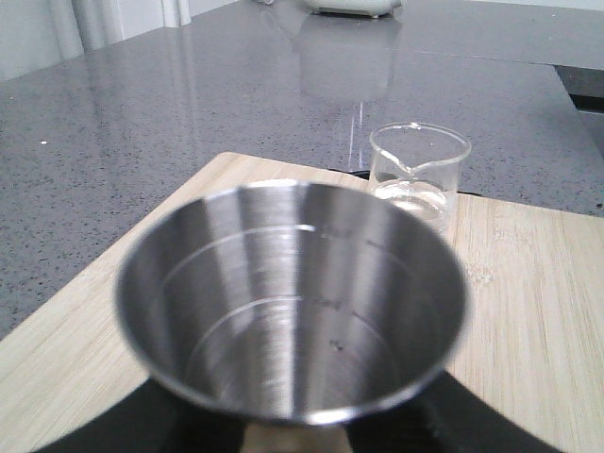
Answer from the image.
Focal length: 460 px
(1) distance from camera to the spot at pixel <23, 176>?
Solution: Approx. 35.4 centimetres
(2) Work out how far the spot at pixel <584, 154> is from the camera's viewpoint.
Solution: Approx. 42.2 centimetres
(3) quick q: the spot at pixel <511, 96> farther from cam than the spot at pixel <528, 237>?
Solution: Yes
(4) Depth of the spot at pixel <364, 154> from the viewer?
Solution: Approx. 40.7 centimetres
